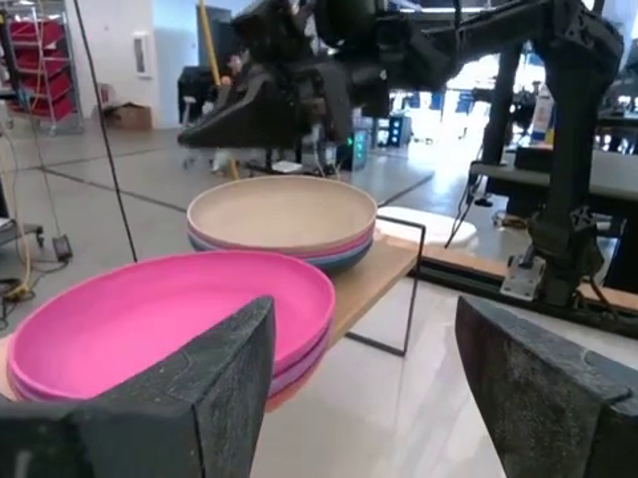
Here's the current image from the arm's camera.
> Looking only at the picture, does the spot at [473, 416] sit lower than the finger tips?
Yes.
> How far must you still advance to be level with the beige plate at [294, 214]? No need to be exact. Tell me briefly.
About 0.38 m, forward only.
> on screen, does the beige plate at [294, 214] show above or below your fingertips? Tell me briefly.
The beige plate at [294, 214] appears above the fingertips in the image.
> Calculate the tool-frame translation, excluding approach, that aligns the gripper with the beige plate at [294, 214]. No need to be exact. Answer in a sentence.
Shift 0.05 m left and 0.08 m down.
